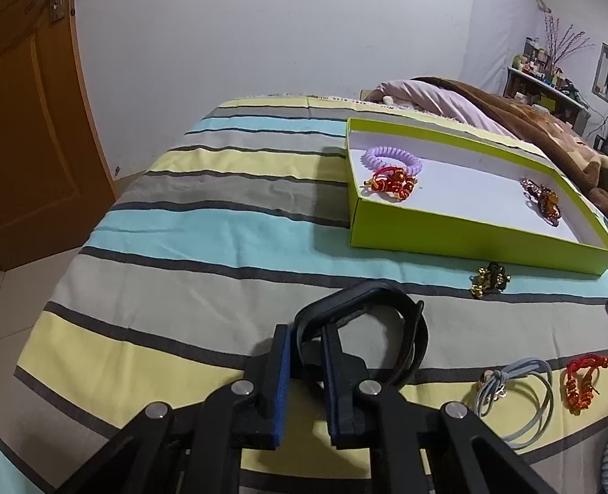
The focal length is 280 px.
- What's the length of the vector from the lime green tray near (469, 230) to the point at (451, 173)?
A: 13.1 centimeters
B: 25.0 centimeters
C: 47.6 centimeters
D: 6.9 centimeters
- A
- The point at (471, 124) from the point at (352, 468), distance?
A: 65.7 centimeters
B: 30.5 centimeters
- A
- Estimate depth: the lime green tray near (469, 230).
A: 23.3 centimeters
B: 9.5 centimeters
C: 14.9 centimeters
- C
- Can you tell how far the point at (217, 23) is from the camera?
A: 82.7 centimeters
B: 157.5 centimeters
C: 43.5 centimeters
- A
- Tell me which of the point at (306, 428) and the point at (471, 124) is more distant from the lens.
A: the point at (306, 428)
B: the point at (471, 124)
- B
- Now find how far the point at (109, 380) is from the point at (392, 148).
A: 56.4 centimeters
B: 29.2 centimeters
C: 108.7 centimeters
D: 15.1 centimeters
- B
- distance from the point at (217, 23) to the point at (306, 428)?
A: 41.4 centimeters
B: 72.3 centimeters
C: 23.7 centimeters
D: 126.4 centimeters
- D
